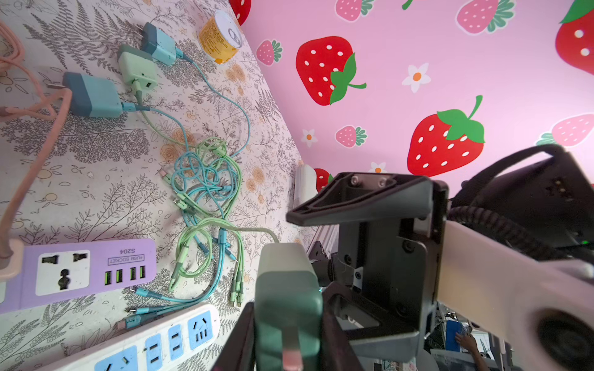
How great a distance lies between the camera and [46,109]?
236 millimetres

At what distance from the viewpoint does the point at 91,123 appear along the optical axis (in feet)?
0.87

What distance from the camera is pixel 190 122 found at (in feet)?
1.26

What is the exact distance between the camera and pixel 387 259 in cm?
15.1

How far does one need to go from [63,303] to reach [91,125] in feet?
0.64

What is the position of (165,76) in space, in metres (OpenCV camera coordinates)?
(-0.218, -0.196, 0.367)

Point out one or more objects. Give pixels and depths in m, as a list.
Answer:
- purple strip [80, 273]: 0.202 m

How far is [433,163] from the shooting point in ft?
2.00

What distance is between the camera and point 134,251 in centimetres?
24.1

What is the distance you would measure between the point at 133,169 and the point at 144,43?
0.20 meters

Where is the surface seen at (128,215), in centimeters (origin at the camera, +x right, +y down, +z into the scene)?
(-20.8, 2.5, 27.1)

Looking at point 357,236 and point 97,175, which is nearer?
point 357,236

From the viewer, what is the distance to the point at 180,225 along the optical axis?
32.2 centimetres

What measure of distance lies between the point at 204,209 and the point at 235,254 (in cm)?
9.7

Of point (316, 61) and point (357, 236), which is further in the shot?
point (316, 61)

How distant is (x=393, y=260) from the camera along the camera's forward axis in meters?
0.14

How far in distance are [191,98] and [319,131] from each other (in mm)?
432

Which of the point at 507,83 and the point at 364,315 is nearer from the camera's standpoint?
the point at 364,315
